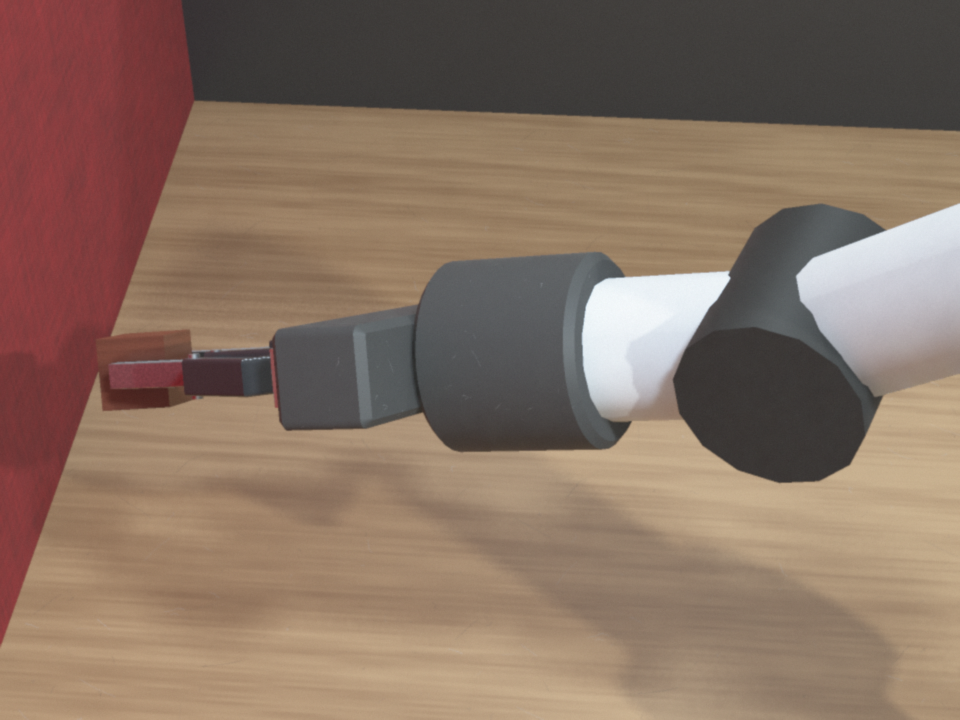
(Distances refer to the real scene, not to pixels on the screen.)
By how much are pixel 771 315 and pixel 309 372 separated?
160 millimetres

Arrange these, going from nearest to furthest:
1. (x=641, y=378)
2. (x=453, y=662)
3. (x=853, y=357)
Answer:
(x=853, y=357), (x=641, y=378), (x=453, y=662)

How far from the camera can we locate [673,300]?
657 mm

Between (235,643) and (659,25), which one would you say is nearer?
(235,643)

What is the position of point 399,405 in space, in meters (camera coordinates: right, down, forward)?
(-0.028, 0.016, 0.677)

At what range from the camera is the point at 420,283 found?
41.93 inches

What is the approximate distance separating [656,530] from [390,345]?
0.949 feet

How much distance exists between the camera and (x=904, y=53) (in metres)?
1.135

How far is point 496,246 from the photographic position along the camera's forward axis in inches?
42.87

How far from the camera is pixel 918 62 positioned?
3.735 ft

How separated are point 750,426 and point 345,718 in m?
0.282

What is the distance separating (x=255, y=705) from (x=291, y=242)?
33.0 cm

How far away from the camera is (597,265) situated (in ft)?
2.234

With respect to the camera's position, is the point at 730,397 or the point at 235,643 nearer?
the point at 730,397

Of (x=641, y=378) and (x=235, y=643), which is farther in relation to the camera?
(x=235, y=643)

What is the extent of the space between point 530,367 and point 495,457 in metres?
0.301

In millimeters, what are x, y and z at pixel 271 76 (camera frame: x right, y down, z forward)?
(-128, -174, 1185)

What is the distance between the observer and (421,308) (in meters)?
0.687

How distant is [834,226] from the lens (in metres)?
0.654

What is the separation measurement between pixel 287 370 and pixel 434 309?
5.7cm

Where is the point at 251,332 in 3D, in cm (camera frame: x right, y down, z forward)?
(-12.3, -1.5, 103.6)

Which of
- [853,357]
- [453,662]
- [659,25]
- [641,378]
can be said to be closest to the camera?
[853,357]

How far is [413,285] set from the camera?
1.064 m
